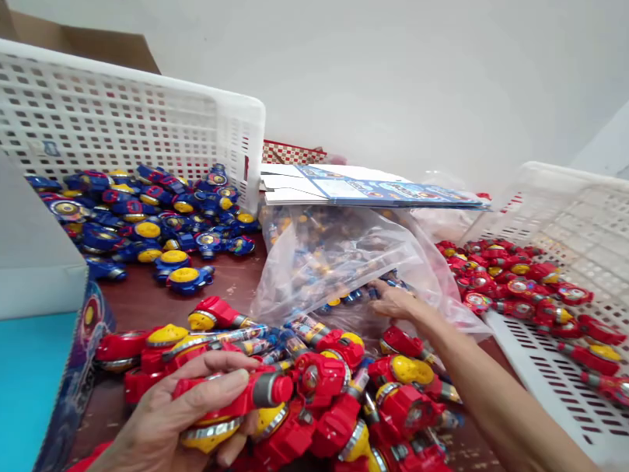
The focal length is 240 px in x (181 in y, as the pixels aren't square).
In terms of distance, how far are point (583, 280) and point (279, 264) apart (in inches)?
27.53

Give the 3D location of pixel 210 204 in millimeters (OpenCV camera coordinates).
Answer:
(-251, -102, 636)

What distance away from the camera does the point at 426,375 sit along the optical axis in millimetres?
324

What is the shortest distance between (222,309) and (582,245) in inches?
32.06

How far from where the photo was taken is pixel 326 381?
0.25m

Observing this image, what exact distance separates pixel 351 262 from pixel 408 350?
216 mm

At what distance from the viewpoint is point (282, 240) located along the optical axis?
18.93 inches

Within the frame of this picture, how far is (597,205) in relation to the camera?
0.51 meters

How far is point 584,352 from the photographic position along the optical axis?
1.300 ft

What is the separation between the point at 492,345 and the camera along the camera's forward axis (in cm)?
45.9

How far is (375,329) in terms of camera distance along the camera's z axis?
1.553 ft

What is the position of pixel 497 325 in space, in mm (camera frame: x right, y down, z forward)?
(403, 260, 487)

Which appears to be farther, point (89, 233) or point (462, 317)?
point (89, 233)

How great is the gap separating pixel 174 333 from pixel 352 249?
0.32m

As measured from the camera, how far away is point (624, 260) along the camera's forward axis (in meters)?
0.43

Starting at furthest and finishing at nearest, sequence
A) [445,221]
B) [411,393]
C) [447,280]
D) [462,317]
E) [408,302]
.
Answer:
[445,221] → [447,280] → [462,317] → [408,302] → [411,393]

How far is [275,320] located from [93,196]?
21.22 inches

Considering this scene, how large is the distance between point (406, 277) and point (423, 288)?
0.139 feet

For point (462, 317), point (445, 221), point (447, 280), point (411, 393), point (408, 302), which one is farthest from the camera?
point (445, 221)

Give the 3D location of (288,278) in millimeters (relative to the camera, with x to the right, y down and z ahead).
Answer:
(-47, 103, 457)

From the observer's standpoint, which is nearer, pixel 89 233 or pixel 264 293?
pixel 264 293

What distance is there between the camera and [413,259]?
0.42 m

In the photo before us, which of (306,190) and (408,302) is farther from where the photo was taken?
(306,190)
